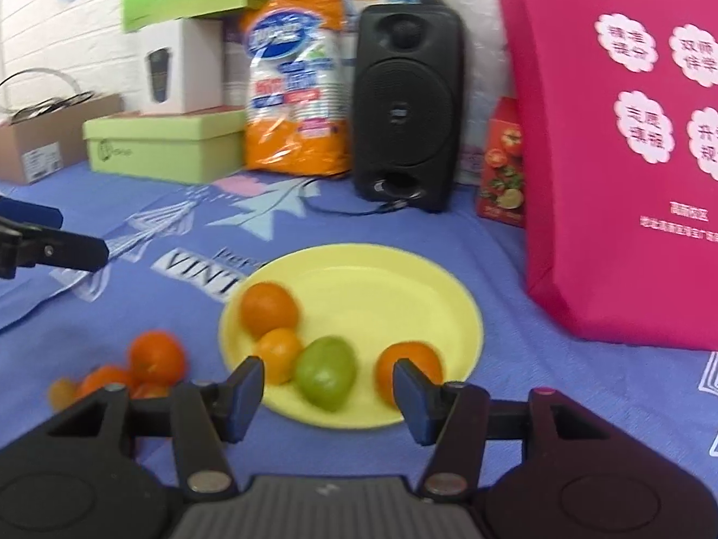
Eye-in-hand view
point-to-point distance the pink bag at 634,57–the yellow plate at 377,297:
35.0 cm
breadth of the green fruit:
3.6 cm
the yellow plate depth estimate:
32.7 cm
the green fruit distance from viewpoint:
22.7 cm
